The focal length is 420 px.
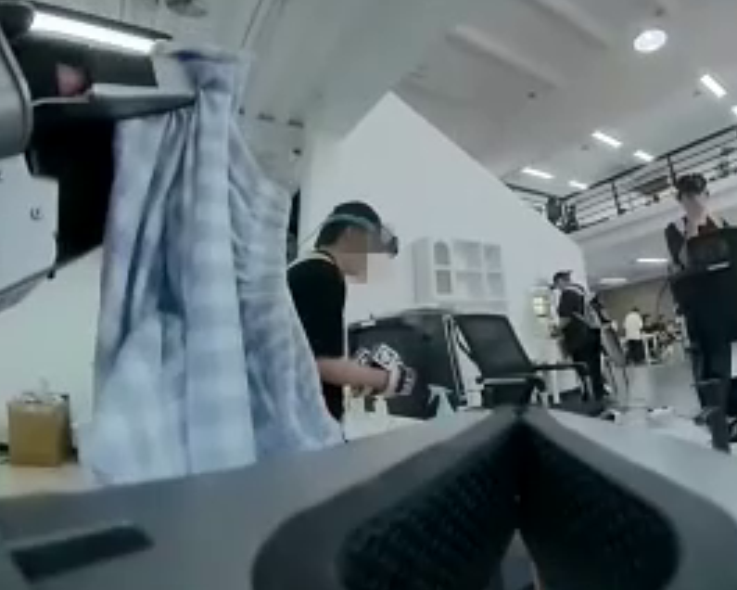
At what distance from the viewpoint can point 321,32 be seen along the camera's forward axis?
7.431 ft

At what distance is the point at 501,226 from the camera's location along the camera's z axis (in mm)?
4792

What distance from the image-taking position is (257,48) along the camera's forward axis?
243.2 cm

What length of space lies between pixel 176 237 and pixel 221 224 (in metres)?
0.024

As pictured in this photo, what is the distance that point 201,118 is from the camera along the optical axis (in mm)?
246

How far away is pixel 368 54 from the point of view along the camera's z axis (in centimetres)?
227.9

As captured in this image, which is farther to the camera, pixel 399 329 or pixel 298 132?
pixel 298 132

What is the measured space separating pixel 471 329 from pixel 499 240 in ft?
9.288

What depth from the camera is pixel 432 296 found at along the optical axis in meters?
4.073

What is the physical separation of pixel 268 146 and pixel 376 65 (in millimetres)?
1379

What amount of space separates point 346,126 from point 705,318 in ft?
8.374

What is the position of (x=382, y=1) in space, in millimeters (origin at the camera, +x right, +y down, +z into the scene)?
(-23, -1547, 1965)

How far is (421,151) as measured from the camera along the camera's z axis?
4380mm

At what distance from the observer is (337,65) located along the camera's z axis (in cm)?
257.4

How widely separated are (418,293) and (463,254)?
665 millimetres

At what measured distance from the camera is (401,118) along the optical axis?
4318 mm

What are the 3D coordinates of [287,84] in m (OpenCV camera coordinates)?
(-0.636, -1.424, 2.831)

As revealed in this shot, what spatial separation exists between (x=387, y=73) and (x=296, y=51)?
0.653m

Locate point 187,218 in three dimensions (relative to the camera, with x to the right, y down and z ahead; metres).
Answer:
(-0.097, -0.037, 0.229)
